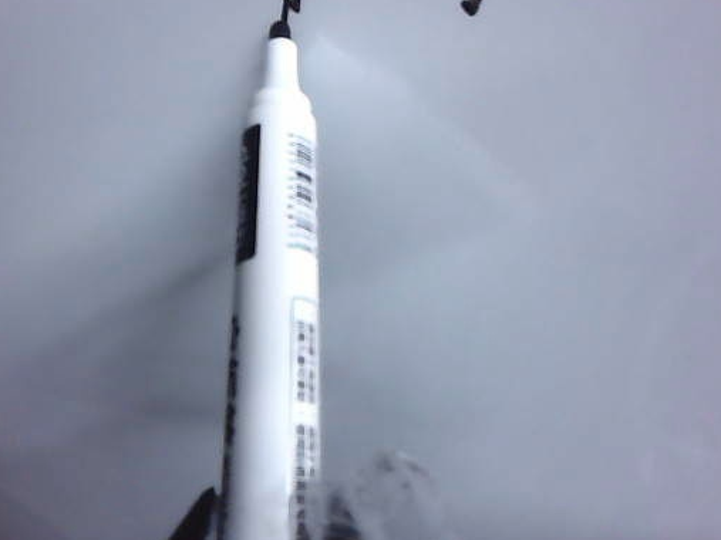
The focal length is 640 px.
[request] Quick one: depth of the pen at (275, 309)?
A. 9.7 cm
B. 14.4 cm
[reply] A
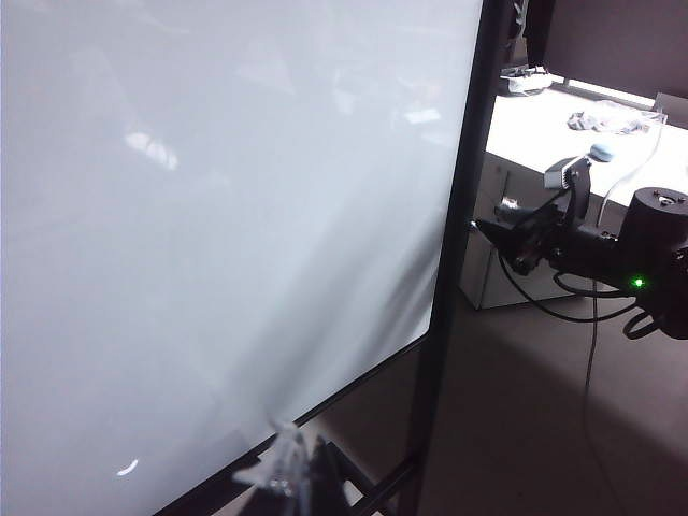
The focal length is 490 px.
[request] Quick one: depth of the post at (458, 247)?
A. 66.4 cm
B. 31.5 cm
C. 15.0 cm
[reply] A
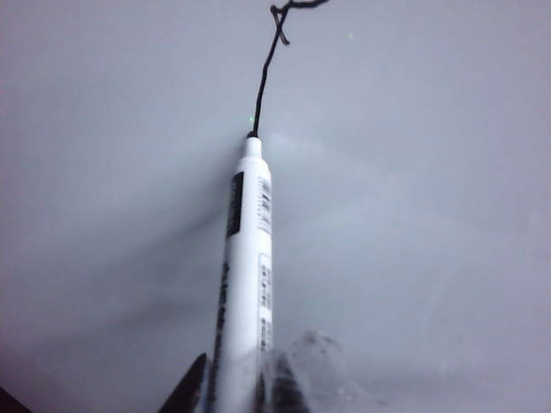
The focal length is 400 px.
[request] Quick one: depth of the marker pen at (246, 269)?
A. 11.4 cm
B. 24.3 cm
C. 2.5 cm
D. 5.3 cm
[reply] A
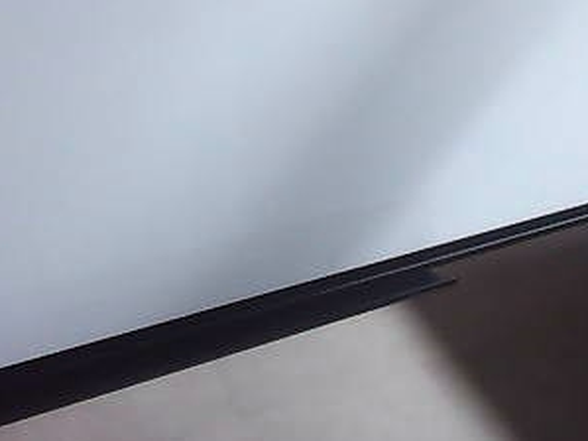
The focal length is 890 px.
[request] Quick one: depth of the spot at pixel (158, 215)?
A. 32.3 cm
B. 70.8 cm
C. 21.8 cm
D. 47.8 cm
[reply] D
